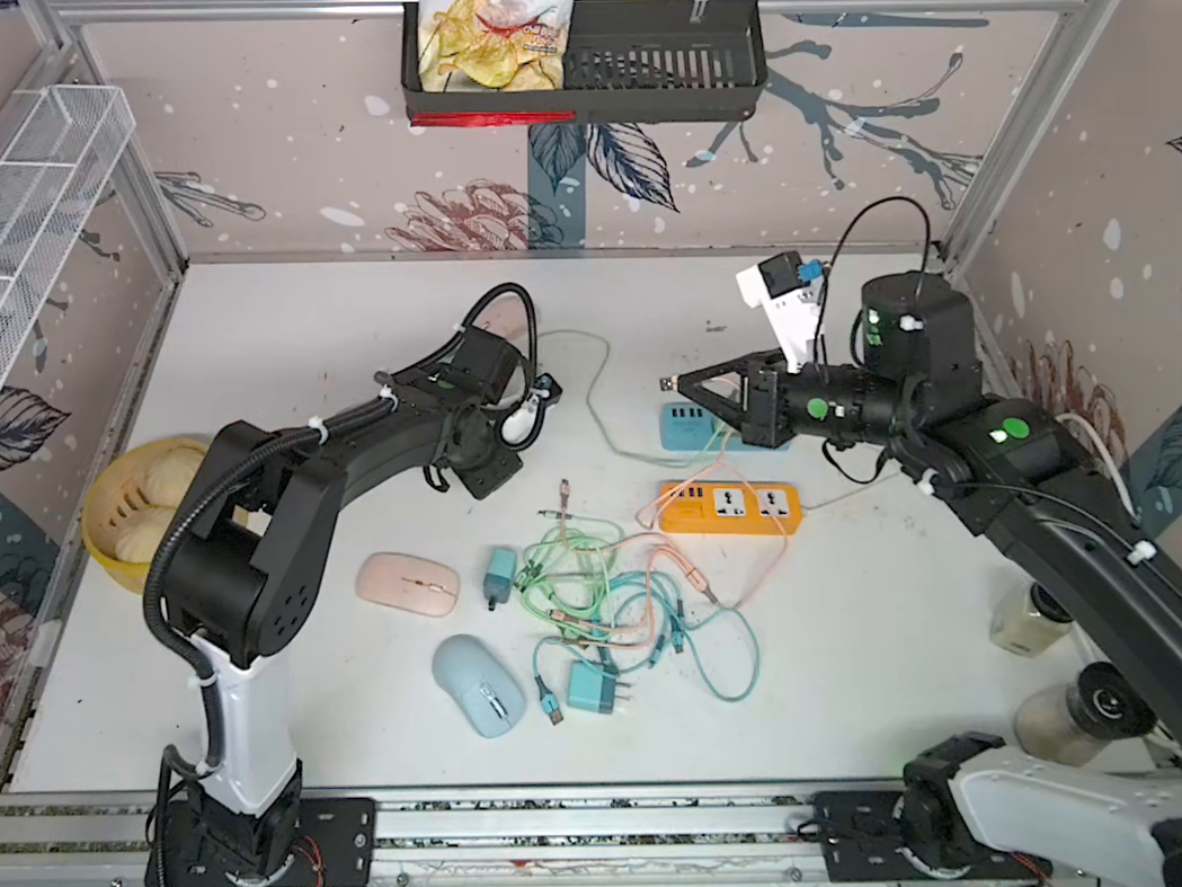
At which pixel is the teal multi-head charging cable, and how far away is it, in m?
(604, 640), 0.855 m
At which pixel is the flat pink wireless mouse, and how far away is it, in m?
(391, 579), 0.897 m
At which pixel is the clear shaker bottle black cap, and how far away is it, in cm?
(1031, 622), 81.2 cm
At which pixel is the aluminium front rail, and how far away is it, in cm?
(417, 870), 73.6 cm
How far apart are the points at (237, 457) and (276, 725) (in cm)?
23.3
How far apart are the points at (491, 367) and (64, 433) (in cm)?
58.4
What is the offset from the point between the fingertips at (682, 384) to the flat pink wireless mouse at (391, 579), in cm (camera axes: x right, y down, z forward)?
-28.2, 22.7, 18.7
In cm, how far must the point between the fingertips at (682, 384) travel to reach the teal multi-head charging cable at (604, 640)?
31.8
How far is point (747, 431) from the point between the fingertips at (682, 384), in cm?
9.1
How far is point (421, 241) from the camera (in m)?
1.26
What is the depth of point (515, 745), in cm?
80.7
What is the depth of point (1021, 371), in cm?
112.9
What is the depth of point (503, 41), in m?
0.88
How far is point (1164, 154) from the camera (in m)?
0.85
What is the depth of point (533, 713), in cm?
82.4
